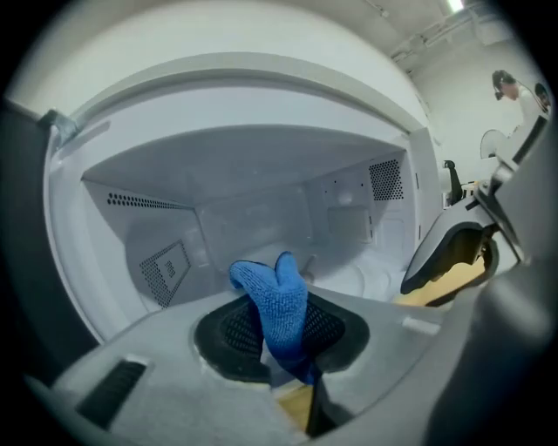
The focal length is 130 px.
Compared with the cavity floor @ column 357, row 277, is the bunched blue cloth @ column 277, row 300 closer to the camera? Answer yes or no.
Yes.

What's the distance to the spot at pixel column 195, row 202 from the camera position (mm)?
The depth is 236 millimeters.

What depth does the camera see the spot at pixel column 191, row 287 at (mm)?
Looks like 177 millimeters.

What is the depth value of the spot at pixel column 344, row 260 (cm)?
Looks like 24.0 centimeters.

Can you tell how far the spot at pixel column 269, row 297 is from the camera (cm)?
The spot at pixel column 269, row 297 sits about 6.1 centimeters away.

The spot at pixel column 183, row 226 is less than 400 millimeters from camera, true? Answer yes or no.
Yes.

